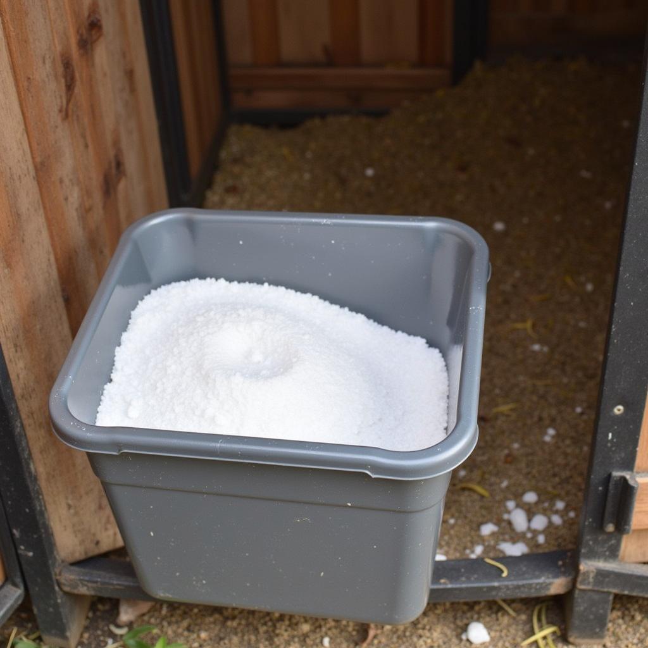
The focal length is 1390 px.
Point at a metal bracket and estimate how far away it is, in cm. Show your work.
Position in the image: (620, 502)
Endpoints: (616, 531), (624, 471)
Apparent size = √((624 − 616)² + (531 − 471)²) = 61 px
True size ≈ 5.6 cm
Distance = focal length × true size / apparent size = 1390 × 5.6 / 61 = 127.6 cm
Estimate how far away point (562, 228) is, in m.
1.970
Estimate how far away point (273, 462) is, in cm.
110.7
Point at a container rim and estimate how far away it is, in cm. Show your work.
Position in the image: (282, 448)
Endpoints: (52, 386), (480, 367)
Apparent size = √((480 − 52)² + (386 − 367)²) = 428 px
True size ≈ 34.5 cm
Distance = focal length × true size / apparent size = 1390 × 34.5 / 428 = 112.0 cm
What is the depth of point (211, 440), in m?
1.112
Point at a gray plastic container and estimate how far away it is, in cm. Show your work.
Position in the image: (286, 485)
Endpoints: (228, 604), (348, 216)
Apparent size = √((348 − 228)² + (604 − 216)²) = 406 px
True size ≈ 35.6 cm
Distance = focal length × true size / apparent size = 1390 × 35.6 / 406 = 121.9 cm
